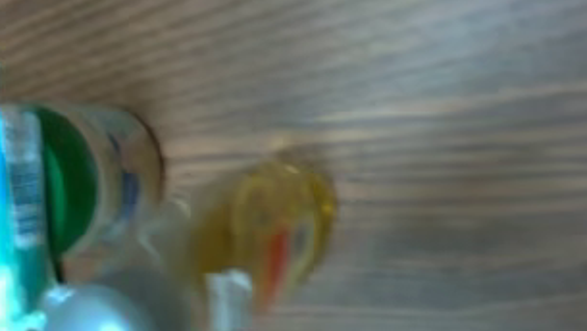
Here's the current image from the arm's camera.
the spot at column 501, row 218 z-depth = 268 mm
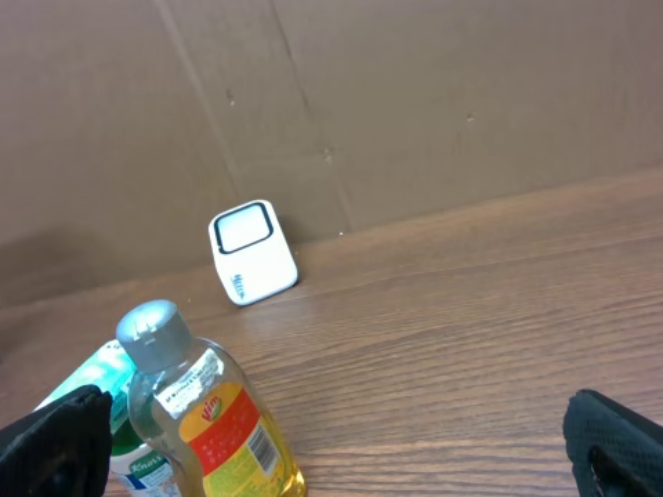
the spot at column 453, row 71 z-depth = 528 mm
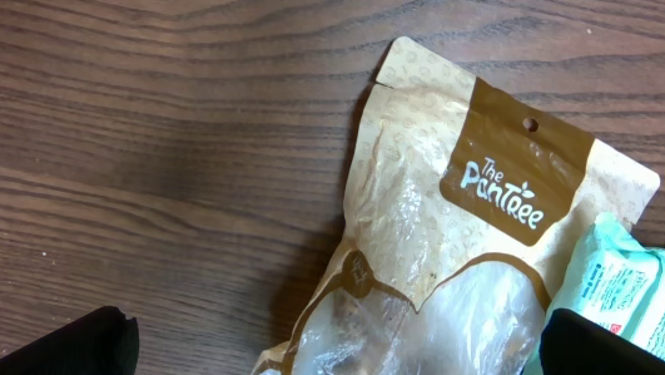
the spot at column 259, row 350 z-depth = 225 mm
